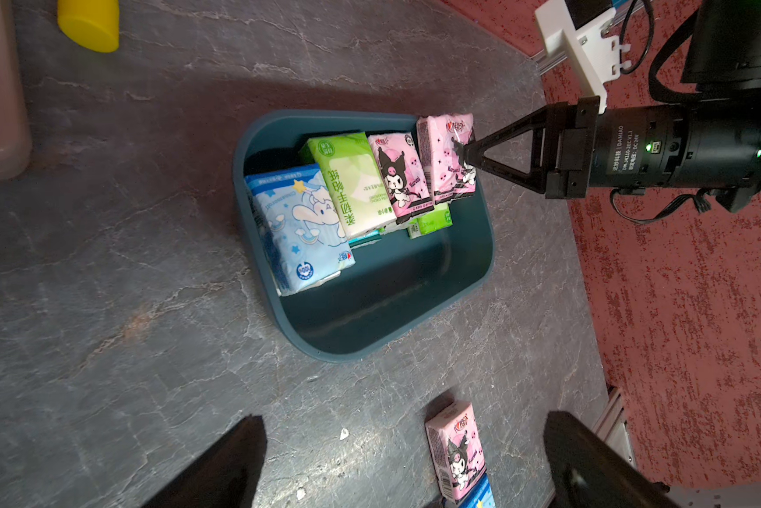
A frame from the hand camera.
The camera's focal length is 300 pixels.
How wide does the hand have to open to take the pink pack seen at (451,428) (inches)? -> The width of the pink pack seen at (451,428) is 2.2 inches.
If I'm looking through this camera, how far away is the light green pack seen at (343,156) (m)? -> Seen from the camera, the light green pack seen at (343,156) lies at a depth of 0.226 metres.
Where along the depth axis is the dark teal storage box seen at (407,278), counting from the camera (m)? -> Looking through the camera, the dark teal storage box seen at (407,278) is about 0.323 metres away.
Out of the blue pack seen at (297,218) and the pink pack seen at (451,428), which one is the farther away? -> For the blue pack seen at (297,218) versus the pink pack seen at (451,428), the deeper object is the pink pack.
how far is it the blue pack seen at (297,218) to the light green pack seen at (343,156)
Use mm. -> Taking depth into account, the blue pack seen at (297,218) and the light green pack seen at (343,156) are 64 millimetres apart.
